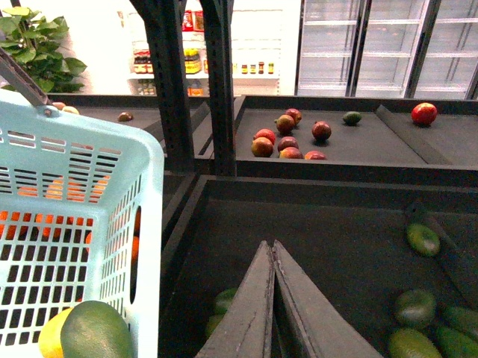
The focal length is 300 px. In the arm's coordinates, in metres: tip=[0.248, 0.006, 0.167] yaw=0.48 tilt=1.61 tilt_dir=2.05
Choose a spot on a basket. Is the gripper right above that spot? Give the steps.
Basket: pixel (90, 165)
Going straight down, the gripper lands: below the image
Gap right in the image ≈ -0.193 m
Gap up in the image ≈ 0.253 m
Image right, in the arm's axes = (cos(yaw), sin(yaw)) = (cos(0.48), sin(0.48)) = (0.887, 0.462)
Image up, in the arm's axes = (-sin(yaw), cos(yaw)) = (-0.462, 0.887)
Move = gap right × image right + gap up × image up = -0.193 × (0.887, 0.462) + 0.253 × (-0.462, 0.887) = (-0.288, 0.135) m
Goal = tip + move = (0.248, 0.006) + (-0.288, 0.135) = (-0.040, 0.141) m
Length of the move = √((-0.288)² + 0.135²) = 0.318 m
Lined up (within 0.02 m)? 0.318 ≥ 0.02, so no
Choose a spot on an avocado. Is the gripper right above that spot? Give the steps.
Avocado: pixel (95, 331)
Going straight down, the gripper lands: below the image
Gap right in the image ≈ -0.145 m
Gap up in the image ≈ 0.097 m
Image right, in the arm's axes = (cos(yaw), sin(yaw)) = (cos(0.48), sin(0.48)) = (0.887, 0.462)
Image up, in the arm's axes = (-sin(yaw), cos(yaw)) = (-0.462, 0.887)
Move = gap right × image right + gap up × image up = -0.145 × (0.887, 0.462) + 0.097 × (-0.462, 0.887) = (-0.173, 0.019) m
Goal = tip + move = (0.248, 0.006) + (-0.173, 0.019) = (0.075, 0.025) m
Length of the move = √((-0.173)² + 0.019²) = 0.174 m
Lined up (within 0.02 m)? 0.174 ≥ 0.02, so no
